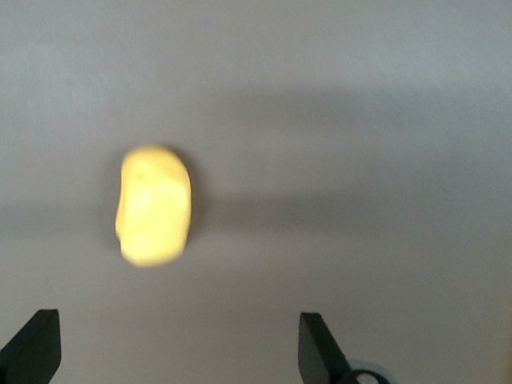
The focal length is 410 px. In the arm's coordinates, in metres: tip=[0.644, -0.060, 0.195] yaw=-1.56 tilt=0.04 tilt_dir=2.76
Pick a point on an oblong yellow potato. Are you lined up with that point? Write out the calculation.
Oblong yellow potato: at (154, 203)
Going straight down, the gripper lands at: (197, 228)
Error right in the image: about -0.028 m
Error up in the image: about 0.032 m
Image right, in the arm's axes = (cos(yaw), sin(yaw)) = (cos(-1.56), sin(-1.56)) = (0.011, -1.000)
Image up, in the arm's axes = (-sin(yaw), cos(yaw)) = (1.000, 0.011)
Move = error right * image right + error up * image up = -0.028 * (0.011, -1.000) + 0.032 * (1.000, 0.011) = (0.032, 0.028) m
New position = tip + move = (0.644, -0.060) + (0.032, 0.028) = (0.676, -0.032) m
Distance to move = sqrt(0.032^2 + 0.028^2) = 0.043 m
Lined up (within 0.02 m)? 0.043 >= 0.02, so no
